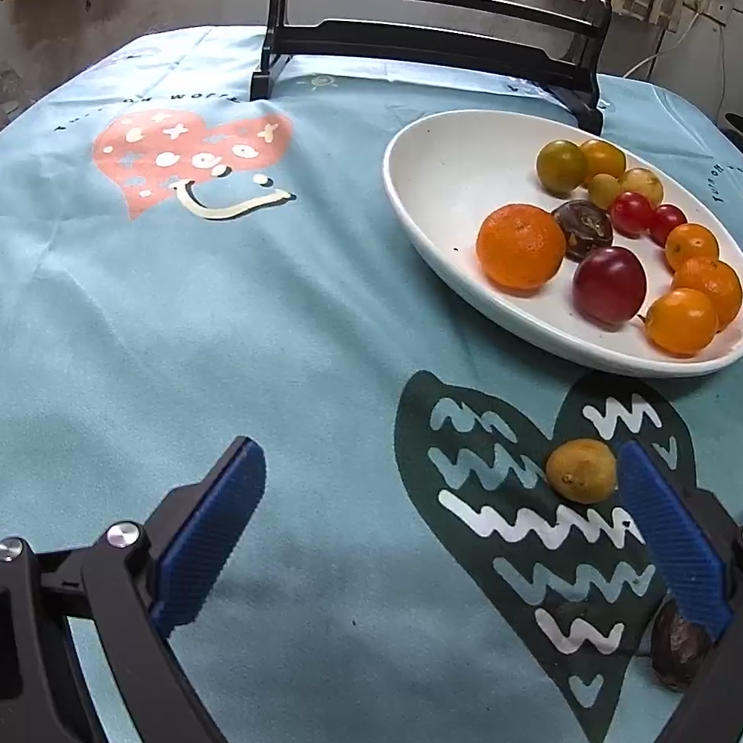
Q1. To get the white plate seen at (453, 168) over to the yellow-green fruit seen at (579, 470), would it have to go right or left in the image?
A1. Right

Q2. Is the small orange fruit seen at (520, 242) wider than 7 cm in width? Yes or no?
A2. No

Q3. To get to the little red fruit seen at (666, 215), must the white plate seen at (453, 168) move right or left in the picture?
A3. Right

Q4. What horizontal direction, left or right, takes the little red fruit seen at (666, 215) to the small orange fruit seen at (520, 242) in this picture?
A4. Left

Q5. Does the little red fruit seen at (666, 215) have to move farther from or closer to the camera to get to the yellow-green fruit seen at (579, 470)?
A5. Closer

